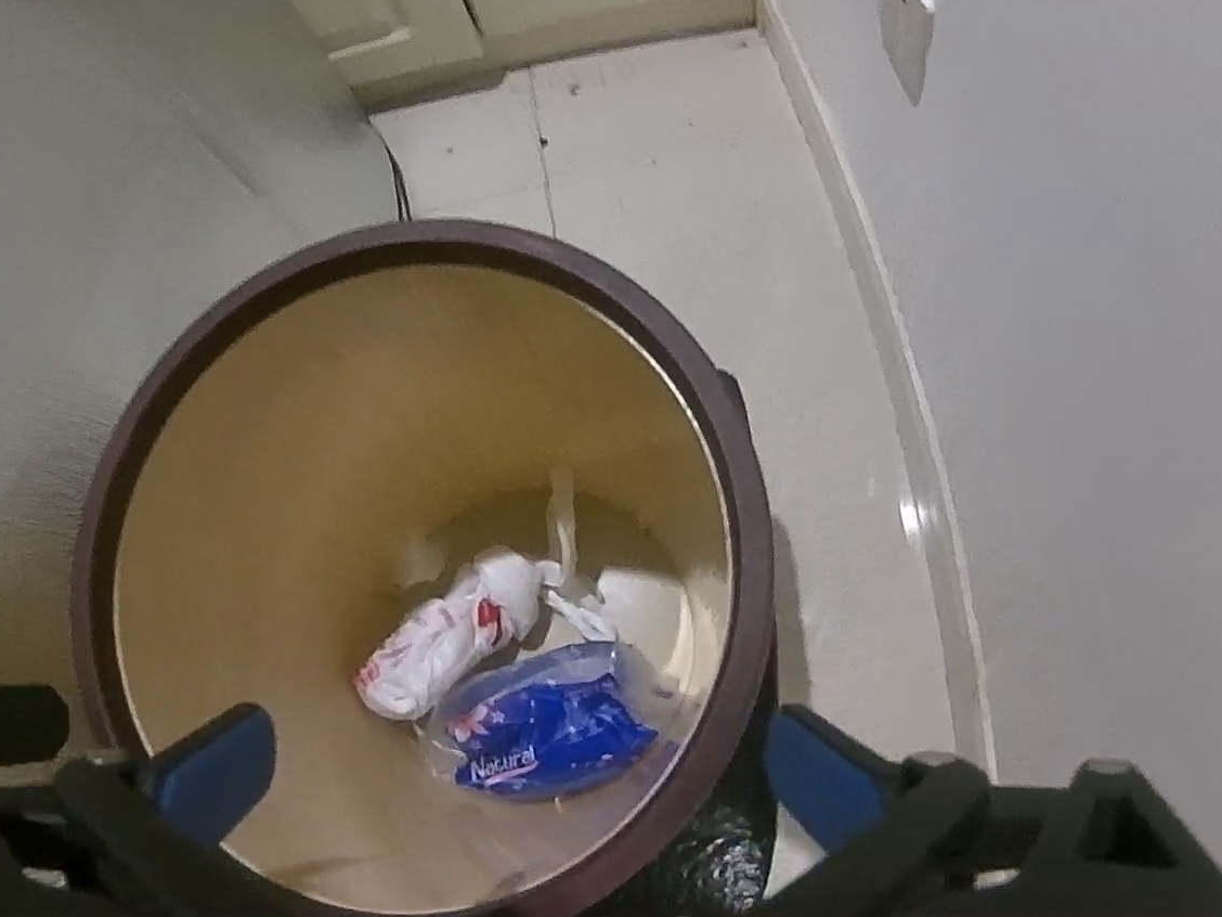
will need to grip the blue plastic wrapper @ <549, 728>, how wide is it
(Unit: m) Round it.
0.10
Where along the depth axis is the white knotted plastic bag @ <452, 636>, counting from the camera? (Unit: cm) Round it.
46
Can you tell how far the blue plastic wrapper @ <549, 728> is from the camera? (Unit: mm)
443
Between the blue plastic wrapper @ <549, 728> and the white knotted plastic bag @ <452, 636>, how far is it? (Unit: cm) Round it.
8
